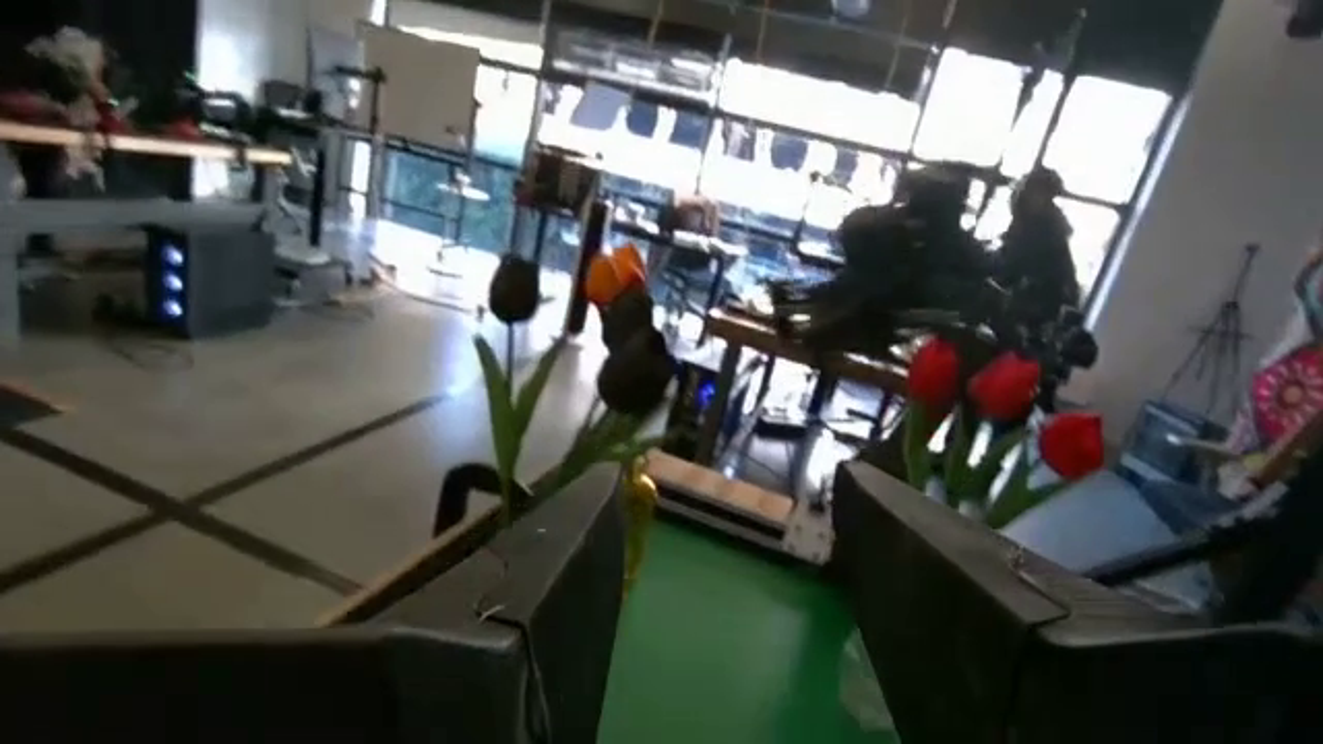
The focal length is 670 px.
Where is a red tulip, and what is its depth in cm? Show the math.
Position in the image: (1071, 430)
Endpoints: (1071, 414), (1071, 480)
Size in pixels = 480 - 414 = 66 px
Real size ≈ 4.3 cm
Distance = focal length · real size / size in pixels = 670 · 4.3 / 66 = 43.7 cm
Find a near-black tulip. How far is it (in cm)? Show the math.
Position in the image: (517, 280)
Endpoints: (514, 255), (514, 323)
Size in pixels = 323 - 255 = 68 px
Real size ≈ 4.5 cm
Distance = focal length · real size / size in pixels = 670 · 4.5 / 68 = 44.3 cm
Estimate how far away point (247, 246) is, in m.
3.117
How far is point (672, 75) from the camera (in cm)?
469.5
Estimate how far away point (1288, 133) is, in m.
4.049
